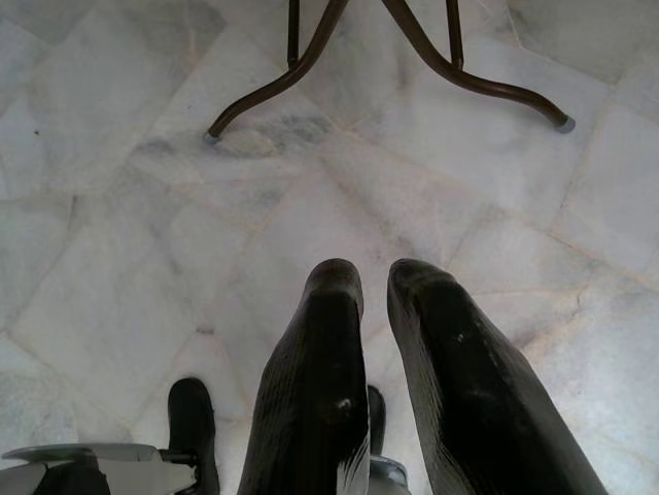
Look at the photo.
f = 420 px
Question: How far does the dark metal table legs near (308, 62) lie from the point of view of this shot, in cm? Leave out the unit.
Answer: 58.6

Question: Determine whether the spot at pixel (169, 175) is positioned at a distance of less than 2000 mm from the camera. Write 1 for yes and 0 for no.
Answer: 1

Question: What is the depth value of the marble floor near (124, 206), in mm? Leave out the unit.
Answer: 783

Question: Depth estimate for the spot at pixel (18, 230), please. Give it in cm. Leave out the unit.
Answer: 81.1

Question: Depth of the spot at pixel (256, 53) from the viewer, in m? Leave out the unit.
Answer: 0.832

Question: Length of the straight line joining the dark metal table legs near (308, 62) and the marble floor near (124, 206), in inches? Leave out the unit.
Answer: 17.7

